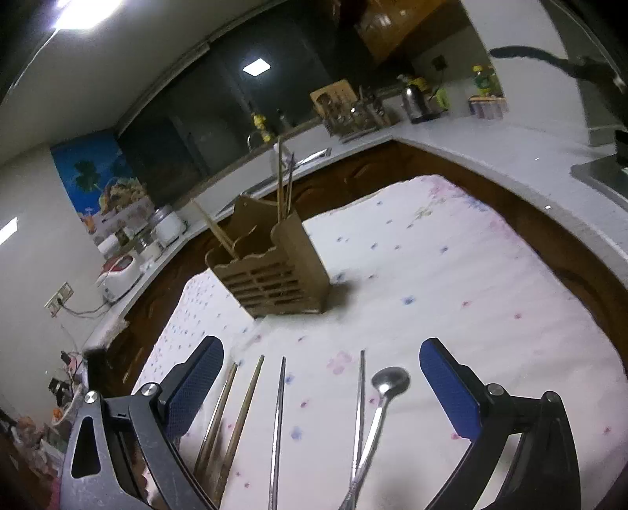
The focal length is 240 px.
how far away is the spot at (413, 70) from the camera in this shot
=> 131.2 centimetres
The spot at (309, 129) closer than 400 centimetres to the lens?
=> yes
Find the distance between the spot at (131, 332) and the spot at (473, 247).
=> 132.2 centimetres
